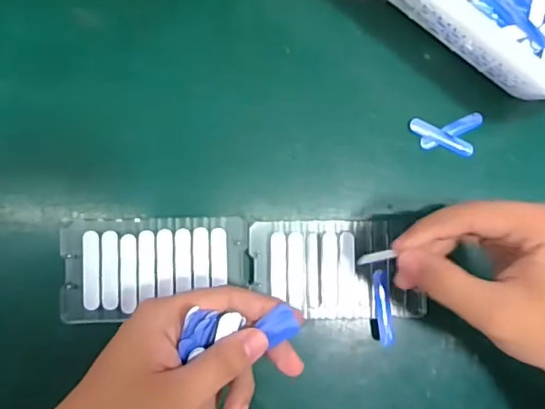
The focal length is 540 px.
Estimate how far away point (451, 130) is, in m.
0.396
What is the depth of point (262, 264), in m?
0.365
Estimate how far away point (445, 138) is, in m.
0.395
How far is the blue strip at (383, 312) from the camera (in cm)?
37.7
